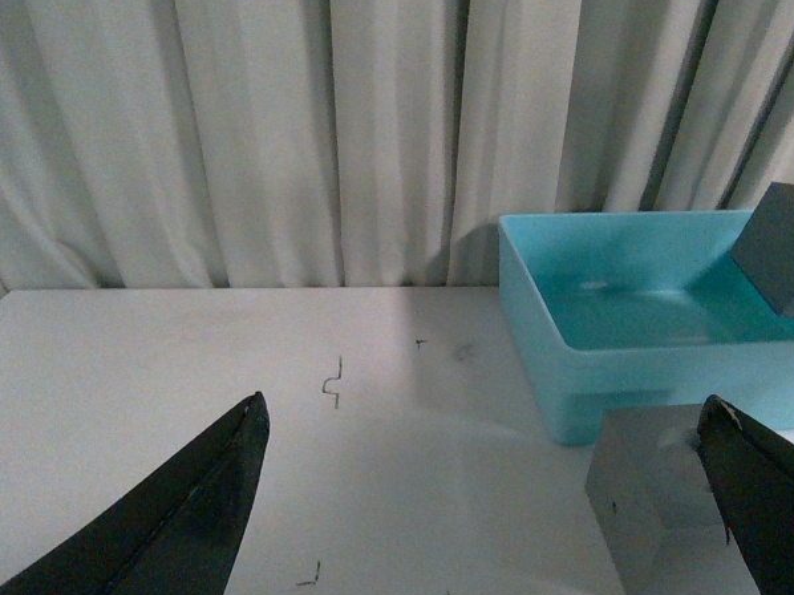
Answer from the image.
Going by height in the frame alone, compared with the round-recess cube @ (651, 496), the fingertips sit higher.
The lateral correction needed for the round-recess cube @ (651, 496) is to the right.
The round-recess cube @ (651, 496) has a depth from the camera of 29.1 cm.
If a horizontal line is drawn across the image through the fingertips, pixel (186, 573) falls below it.
